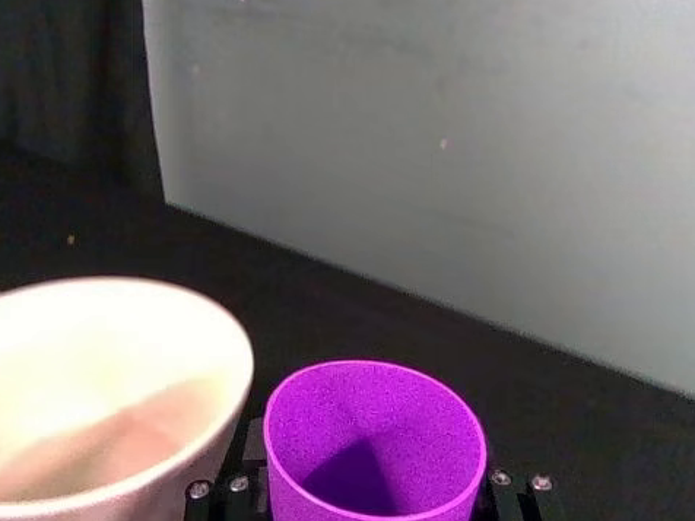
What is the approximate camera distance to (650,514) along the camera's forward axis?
29.4 centimetres

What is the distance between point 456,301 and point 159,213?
426 millimetres

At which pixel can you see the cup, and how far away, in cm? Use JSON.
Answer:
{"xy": [373, 453], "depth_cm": 16.7}

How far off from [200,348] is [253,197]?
2.130ft

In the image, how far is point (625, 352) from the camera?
0.703 m

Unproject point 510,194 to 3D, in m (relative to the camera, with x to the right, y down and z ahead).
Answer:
(0.195, -0.080, 0.696)

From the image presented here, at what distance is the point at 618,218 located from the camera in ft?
2.121

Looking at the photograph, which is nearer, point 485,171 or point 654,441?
point 654,441

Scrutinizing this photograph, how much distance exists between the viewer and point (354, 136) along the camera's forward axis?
76.9 centimetres

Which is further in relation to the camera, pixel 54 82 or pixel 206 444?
pixel 54 82

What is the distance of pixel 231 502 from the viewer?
0.134 metres

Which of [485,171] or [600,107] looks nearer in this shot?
[600,107]

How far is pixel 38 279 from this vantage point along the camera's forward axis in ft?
1.381

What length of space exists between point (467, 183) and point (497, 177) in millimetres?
38

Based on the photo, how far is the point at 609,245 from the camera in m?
0.663

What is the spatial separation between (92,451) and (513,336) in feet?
0.892

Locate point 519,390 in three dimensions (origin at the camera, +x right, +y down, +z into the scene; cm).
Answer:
(10.4, 7.9, 36.0)

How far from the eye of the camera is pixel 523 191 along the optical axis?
2.254ft
